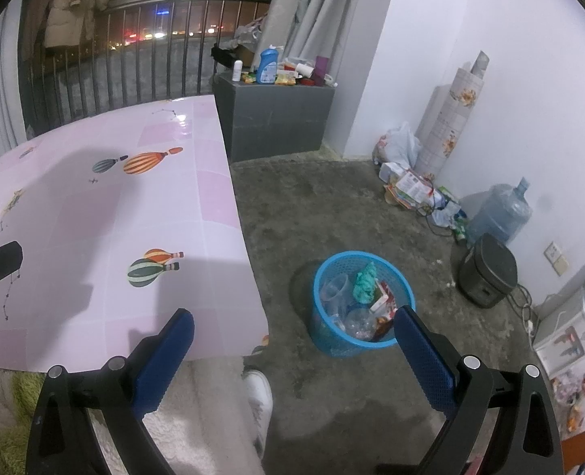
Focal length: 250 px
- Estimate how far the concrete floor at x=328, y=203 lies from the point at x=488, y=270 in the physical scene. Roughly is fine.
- About 0.73 m apart.
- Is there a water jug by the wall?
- Yes, a clear bluish one.
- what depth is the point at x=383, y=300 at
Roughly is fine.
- Close to 0.57 m.
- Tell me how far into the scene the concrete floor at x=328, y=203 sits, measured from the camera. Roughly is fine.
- Looks like 1.08 m.
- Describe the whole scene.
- A pale pink surface with a hot-air balloon print stands on the left of a room with a grey floor. A round blue bin holding plastic rubbish sits on the floor, with a water jug, a dark container and bags along the white wall. Dark gripper fingers show at the bottom of the view, and a window with bars is at the back.
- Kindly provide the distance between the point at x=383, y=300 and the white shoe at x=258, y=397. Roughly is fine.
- About 0.37 m apart.
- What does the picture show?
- It shows a room with a balloon-print pink surface, a blue bin of rubbish on a grey floor, and assorted items along the walls.
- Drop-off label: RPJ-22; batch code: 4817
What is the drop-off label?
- The drop-off label is RPJ-22.
